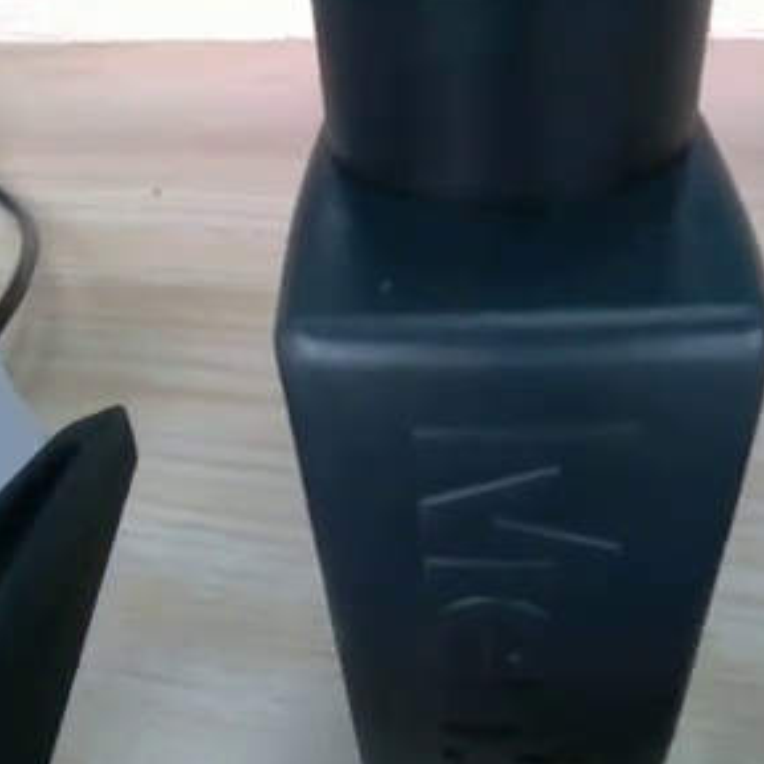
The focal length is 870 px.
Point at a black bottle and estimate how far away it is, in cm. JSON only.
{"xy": [526, 330], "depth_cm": 5.4}
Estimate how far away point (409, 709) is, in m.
0.082
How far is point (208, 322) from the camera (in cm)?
23.9
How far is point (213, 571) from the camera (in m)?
0.171
